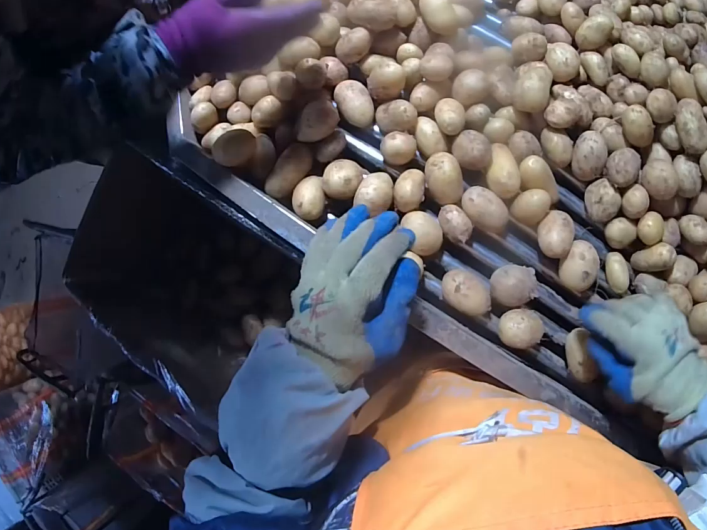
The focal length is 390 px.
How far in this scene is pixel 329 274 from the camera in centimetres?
31.4

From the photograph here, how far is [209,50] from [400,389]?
0.431 meters

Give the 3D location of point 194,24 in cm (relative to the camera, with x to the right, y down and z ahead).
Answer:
(-15.2, -21.2, 27.8)

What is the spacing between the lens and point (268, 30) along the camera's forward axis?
0.308 metres

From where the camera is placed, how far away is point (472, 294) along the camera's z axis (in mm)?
404

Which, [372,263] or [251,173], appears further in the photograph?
[251,173]

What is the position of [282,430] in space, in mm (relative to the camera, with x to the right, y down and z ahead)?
(-59, 131, 283)

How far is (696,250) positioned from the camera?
354 mm

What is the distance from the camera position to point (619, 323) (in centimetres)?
29.7

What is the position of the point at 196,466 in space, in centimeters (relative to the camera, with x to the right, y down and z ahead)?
(-16.2, 20.0, 32.4)

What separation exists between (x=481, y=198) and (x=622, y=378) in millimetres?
244

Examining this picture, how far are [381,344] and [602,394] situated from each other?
1.006 feet

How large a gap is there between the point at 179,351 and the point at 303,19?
0.488 m

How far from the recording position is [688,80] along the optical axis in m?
0.296

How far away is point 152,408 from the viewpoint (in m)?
0.581

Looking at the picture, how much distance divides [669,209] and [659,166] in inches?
2.89

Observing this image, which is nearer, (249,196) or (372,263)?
(372,263)

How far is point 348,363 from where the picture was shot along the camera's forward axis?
30.8 centimetres

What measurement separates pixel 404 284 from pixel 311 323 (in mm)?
83

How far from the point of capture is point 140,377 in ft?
2.028
